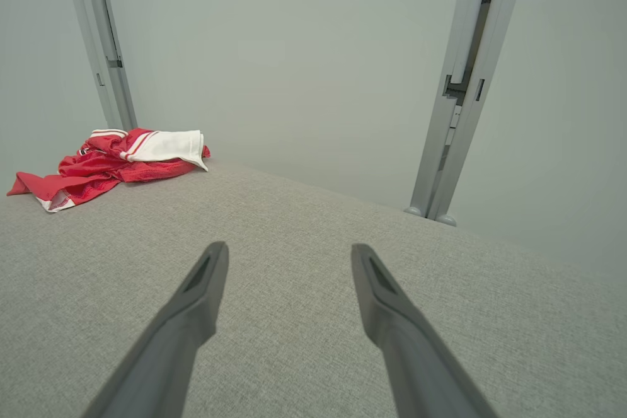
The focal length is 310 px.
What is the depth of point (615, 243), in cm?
49.8
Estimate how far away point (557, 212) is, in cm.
53.0
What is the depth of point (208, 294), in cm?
8.5
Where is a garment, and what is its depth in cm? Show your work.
Position in the image: (142, 155)
Endpoints: (11, 189), (202, 136)
Size in the image = sqrt((202 - 11)^2 + (189 - 136)^2) = 198 px
Physical size: about 30.7 cm
Distance = focal length * physical size / size in the image = 310 * 30.7 / 198 = 48.1 cm
